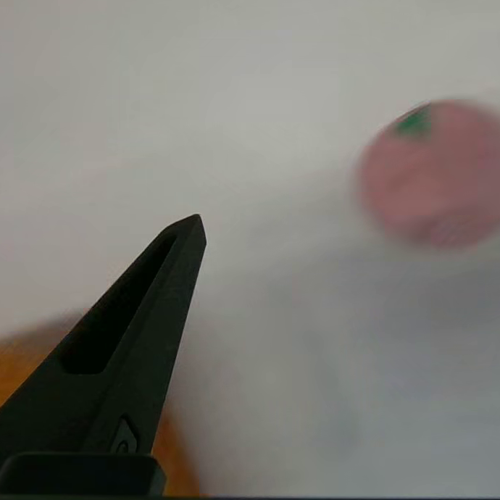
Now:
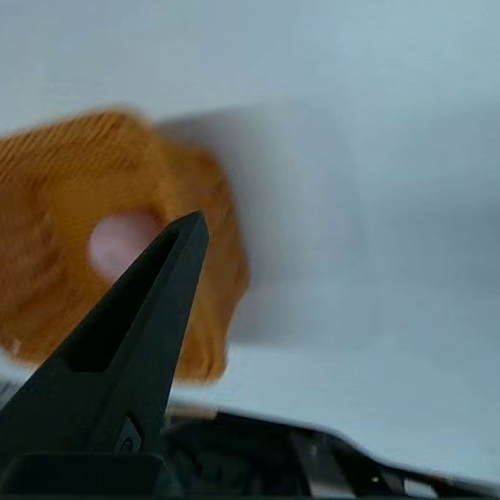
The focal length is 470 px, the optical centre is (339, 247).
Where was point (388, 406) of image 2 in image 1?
out of view
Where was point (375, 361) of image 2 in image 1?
out of view
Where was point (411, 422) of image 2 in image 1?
out of view
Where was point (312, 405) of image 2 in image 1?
out of view
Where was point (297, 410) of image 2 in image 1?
out of view
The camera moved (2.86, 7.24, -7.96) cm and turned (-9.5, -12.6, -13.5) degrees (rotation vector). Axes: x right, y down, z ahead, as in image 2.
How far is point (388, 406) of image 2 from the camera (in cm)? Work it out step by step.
Match in image 1: out of view, so can't triangulate
Depth by eye ≈ 37.2 cm
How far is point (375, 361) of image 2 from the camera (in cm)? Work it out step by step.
Match in image 1: out of view, so can't triangulate
Depth by eye ≈ 36.5 cm
